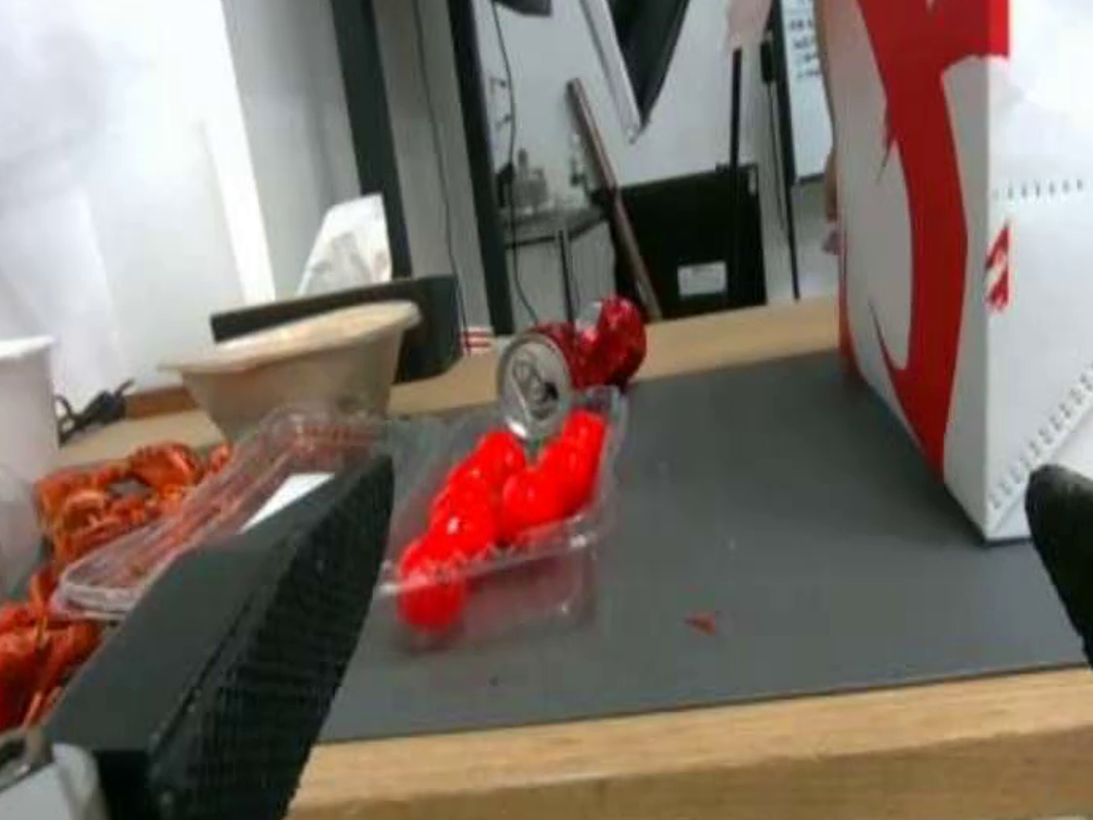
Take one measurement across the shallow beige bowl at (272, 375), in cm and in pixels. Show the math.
Actual span ≈ 14.8 cm
Opposite edges: (190, 389), (398, 356)
Apparent span = √((398 - 190)² + (389 - 356)²) = 211 px
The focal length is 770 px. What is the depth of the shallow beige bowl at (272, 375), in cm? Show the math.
Depth = focal length × actual span / apparent span = 770 × 14.8 / 211 = 54.0 cm
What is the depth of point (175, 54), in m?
0.828
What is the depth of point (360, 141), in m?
0.955
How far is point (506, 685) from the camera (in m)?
0.264
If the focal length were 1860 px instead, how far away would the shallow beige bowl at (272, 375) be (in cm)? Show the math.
Depth = focal length × actual span / apparent span = 1860 × 14.8 / 211 = 130.5 cm
